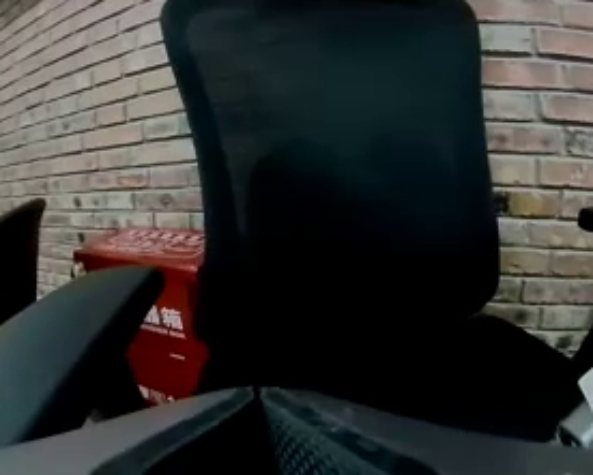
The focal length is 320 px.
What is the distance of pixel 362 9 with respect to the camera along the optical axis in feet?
1.424

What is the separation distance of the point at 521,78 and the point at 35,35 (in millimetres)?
1636

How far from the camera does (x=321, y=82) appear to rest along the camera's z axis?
1.455 feet

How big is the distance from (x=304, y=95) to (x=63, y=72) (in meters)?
1.056

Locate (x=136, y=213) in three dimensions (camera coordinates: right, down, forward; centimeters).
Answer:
(-49.2, -7.3, 92.1)

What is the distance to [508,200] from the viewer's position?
1.857 feet

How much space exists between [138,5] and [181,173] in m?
0.528

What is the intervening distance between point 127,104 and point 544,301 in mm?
1154

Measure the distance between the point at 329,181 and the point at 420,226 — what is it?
15.1cm

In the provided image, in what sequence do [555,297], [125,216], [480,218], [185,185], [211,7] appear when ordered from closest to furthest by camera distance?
1. [211,7]
2. [480,218]
3. [555,297]
4. [185,185]
5. [125,216]

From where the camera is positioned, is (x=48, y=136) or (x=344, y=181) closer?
(x=344, y=181)

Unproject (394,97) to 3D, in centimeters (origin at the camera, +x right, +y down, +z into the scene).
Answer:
(14.6, -20.3, 44.8)

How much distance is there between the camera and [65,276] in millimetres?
1185

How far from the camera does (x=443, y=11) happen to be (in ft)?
1.463

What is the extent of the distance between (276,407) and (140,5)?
106.2 cm

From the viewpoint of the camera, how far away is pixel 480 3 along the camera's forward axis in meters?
0.492

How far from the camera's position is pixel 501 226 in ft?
1.904

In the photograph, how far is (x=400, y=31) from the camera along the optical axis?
1.438ft

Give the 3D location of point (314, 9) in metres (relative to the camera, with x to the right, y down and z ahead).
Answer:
(0.035, -0.343, 0.430)

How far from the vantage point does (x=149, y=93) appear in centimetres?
80.0

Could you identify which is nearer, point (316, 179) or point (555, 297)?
point (316, 179)

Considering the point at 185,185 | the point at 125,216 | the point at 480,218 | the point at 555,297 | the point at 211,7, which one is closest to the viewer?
the point at 211,7

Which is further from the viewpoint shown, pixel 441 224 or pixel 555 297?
pixel 555 297
